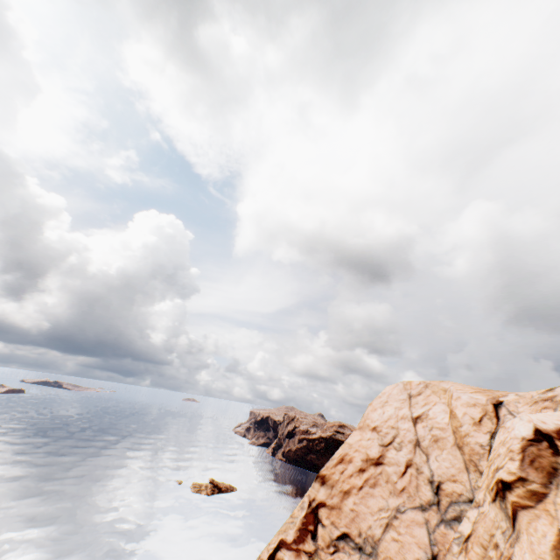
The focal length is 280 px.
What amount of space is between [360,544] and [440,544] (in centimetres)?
1110

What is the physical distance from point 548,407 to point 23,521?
6745 centimetres

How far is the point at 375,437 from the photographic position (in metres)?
45.1

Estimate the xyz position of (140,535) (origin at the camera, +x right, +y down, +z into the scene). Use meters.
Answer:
(-20.58, 37.60, 41.28)

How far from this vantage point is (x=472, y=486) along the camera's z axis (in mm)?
29922

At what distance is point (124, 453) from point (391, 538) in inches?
2967

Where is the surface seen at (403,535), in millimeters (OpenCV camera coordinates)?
(14385, 29634, 32531)

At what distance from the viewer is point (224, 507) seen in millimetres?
55062

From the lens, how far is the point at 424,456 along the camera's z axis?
37438 mm

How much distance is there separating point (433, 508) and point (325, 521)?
16473 mm

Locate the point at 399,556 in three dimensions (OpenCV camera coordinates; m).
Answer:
(13.28, 30.78, 31.12)

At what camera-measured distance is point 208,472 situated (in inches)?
2908

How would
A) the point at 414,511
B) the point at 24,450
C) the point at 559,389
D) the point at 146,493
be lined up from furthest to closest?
the point at 24,450 → the point at 146,493 → the point at 414,511 → the point at 559,389

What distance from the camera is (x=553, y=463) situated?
58.9 feet

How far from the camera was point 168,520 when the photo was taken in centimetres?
4669

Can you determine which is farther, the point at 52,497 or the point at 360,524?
the point at 52,497

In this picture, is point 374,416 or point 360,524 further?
point 374,416

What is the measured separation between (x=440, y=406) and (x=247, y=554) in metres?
35.4

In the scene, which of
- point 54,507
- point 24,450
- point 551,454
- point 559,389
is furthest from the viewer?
point 24,450

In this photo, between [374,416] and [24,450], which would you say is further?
[24,450]

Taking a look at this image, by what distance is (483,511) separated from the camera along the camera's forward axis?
66.1ft

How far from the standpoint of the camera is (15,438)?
76688mm

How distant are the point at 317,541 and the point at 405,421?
831 inches
